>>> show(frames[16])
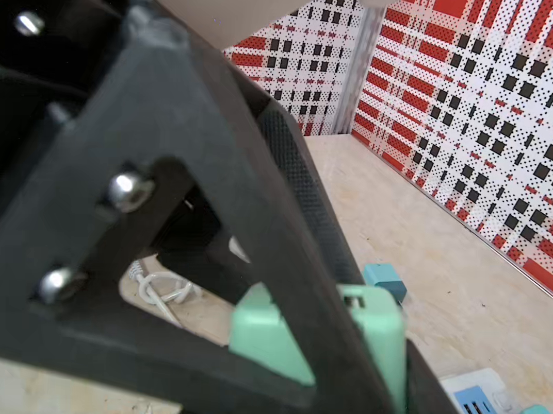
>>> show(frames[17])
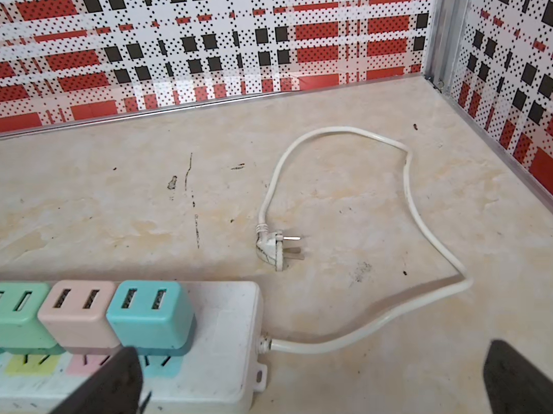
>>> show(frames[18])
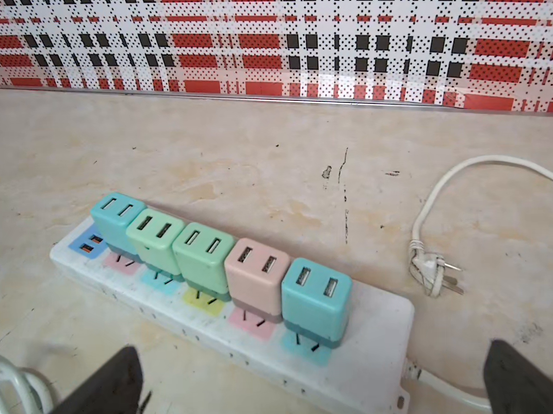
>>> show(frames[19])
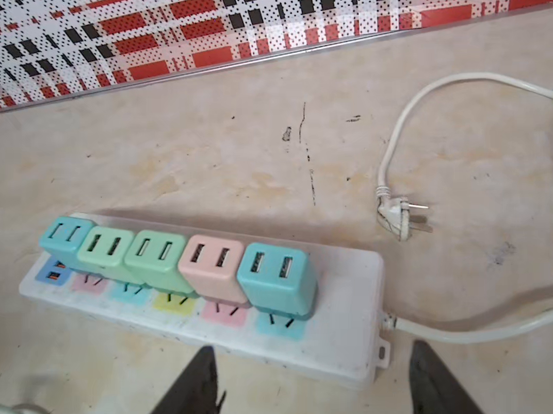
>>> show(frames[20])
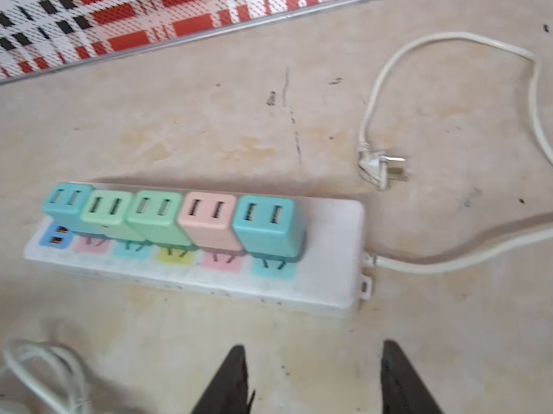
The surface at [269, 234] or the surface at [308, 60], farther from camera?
the surface at [308, 60]
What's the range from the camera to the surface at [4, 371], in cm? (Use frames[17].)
about 25.7 centimeters
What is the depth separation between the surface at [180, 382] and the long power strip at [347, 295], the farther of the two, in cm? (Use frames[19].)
about 14.8 centimeters
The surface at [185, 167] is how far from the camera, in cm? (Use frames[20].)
about 37.8 centimeters
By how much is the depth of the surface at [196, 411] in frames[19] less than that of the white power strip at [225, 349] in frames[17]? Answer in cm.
16.0 centimeters
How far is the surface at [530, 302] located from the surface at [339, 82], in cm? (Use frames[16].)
about 57.4 centimeters
